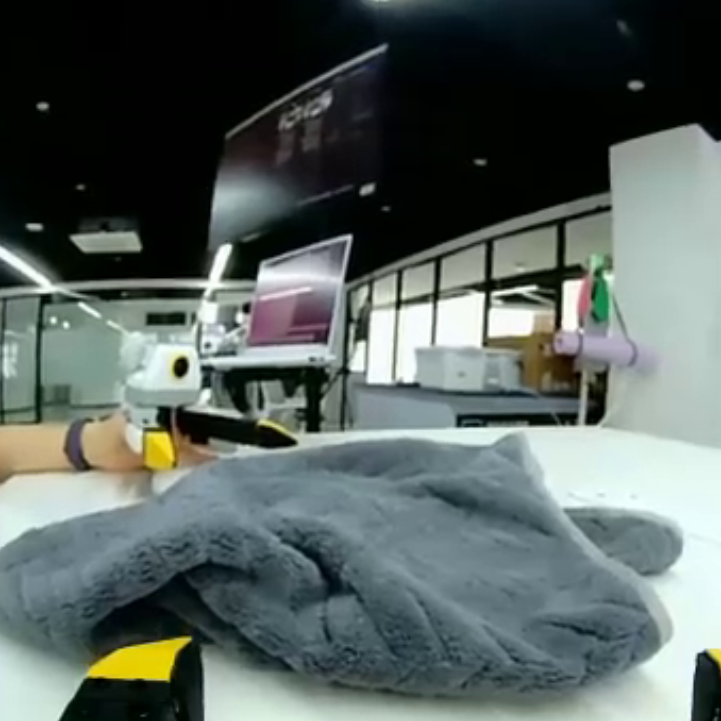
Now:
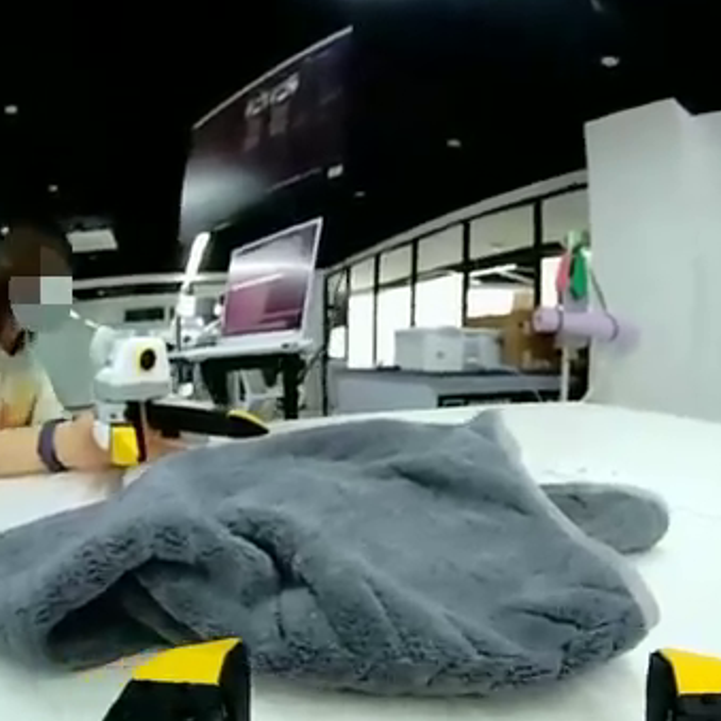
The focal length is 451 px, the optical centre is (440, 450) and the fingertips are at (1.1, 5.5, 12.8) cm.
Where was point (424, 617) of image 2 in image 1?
[461, 627]
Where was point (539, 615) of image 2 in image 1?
[565, 627]
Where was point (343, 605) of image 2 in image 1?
[389, 611]
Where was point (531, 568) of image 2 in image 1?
[556, 585]
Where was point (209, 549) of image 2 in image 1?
[261, 556]
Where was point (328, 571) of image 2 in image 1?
[374, 580]
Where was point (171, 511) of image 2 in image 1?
[223, 519]
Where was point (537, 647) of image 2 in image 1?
[562, 655]
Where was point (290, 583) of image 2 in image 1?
[338, 591]
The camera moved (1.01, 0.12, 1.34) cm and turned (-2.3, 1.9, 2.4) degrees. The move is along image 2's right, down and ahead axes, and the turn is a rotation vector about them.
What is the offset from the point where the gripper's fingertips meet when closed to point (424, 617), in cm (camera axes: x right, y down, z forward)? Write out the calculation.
Same point in image 1: (461, 627)
Lens distortion: too large to triangulate
Depth: about 13.5 cm
Right of the camera: about -0.5 cm
Down from the camera: about 5.3 cm
Offset = (right, down, depth) - fingertips = (-0.5, 5.3, 13.5) - (1.1, 5.5, 12.8) = (-1.6, -0.2, 0.7) cm
Between the fingers? maybe
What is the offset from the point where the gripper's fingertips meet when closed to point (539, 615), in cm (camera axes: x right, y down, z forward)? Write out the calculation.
Same point in image 1: (565, 627)
Lens distortion: too large to triangulate
Depth: about 14.8 cm
Right of the camera: about 3.5 cm
Down from the camera: about 5.8 cm
Offset = (right, down, depth) - fingertips = (3.5, 5.8, 14.8) - (1.1, 5.5, 12.8) = (2.4, 0.3, 2.0) cm
Between the fingers? no
